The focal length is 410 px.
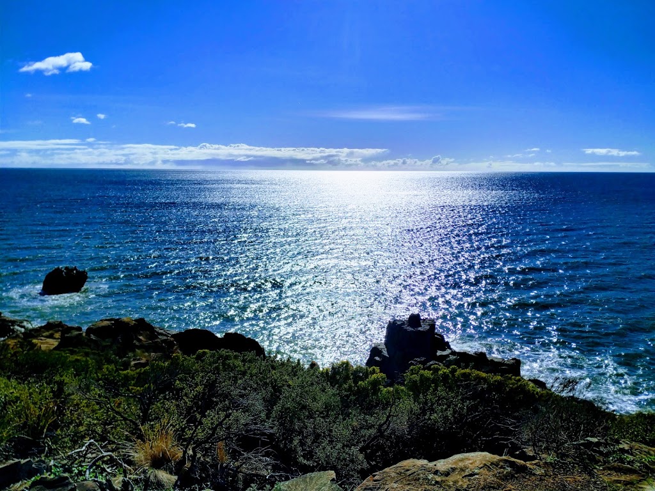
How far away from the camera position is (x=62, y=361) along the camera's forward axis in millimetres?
14047

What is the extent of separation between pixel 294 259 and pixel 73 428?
46.1 m

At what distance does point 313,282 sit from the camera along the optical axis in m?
45.2

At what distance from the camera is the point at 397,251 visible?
61.6 metres

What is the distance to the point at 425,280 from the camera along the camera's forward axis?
47.0m

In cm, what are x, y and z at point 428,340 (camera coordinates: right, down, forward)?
(647, 610, 2612)

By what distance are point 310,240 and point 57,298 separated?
1517 inches

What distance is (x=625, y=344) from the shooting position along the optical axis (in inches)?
1185

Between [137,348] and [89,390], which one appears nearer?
[89,390]

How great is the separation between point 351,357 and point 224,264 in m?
27.9

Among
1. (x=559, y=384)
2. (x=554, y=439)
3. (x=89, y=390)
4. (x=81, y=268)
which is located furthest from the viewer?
(x=81, y=268)

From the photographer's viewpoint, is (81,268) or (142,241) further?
(142,241)

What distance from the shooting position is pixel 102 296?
39031mm

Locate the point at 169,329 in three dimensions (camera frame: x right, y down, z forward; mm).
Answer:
(-12856, 6831, 33031)

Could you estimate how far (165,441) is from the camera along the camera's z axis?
28.6 ft

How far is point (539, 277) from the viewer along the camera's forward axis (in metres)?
47.2

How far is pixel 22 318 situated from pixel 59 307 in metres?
2.89

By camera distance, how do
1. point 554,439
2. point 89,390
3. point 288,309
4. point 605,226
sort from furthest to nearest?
point 605,226 → point 288,309 → point 89,390 → point 554,439

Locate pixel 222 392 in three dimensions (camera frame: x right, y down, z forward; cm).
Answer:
(-287, 401, 1111)

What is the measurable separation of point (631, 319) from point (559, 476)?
33.9 meters

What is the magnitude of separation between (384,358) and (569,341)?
15.7 m

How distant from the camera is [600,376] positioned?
85.7 ft

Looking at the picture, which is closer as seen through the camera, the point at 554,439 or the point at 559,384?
the point at 554,439
